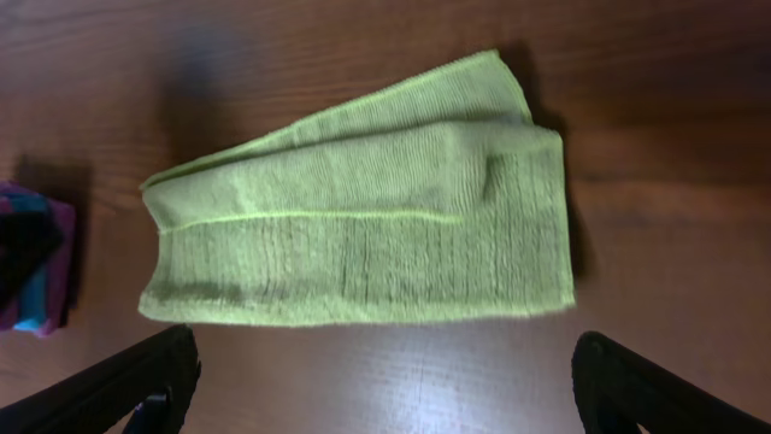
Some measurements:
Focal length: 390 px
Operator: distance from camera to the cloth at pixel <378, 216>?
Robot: 0.227 meters
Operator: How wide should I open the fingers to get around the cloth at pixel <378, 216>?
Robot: 0.134 meters
